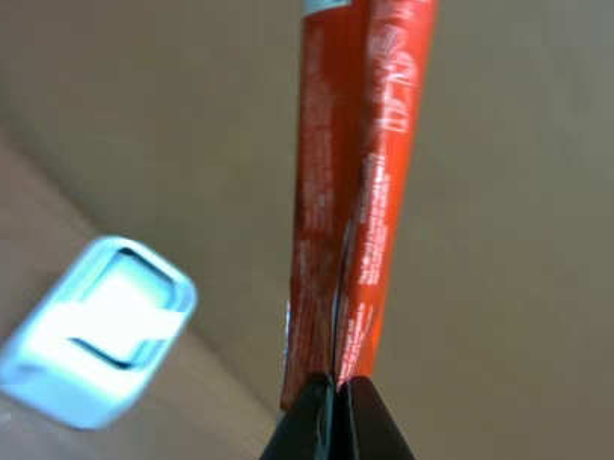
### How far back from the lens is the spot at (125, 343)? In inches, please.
15.2

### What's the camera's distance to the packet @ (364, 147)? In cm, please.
9.1

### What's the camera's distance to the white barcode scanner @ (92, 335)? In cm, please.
37.4

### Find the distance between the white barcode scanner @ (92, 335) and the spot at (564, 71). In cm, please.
38.5

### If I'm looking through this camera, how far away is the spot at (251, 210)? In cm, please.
46.2

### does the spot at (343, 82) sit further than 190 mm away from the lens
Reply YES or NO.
NO

